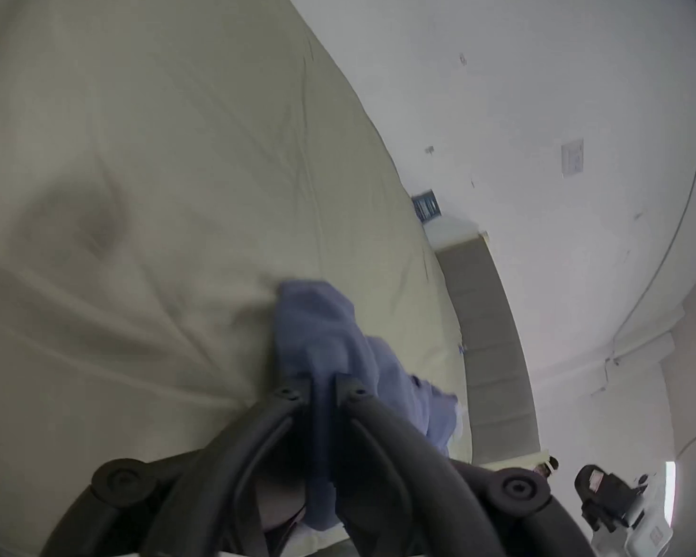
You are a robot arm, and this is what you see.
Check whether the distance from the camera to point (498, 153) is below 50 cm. no
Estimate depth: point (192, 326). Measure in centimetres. around 11.1 cm
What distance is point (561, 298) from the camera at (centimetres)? around 208.1 cm
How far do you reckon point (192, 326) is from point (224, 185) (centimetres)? around 9.2 cm
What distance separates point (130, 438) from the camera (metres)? around 0.067 m
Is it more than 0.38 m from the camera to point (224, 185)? no
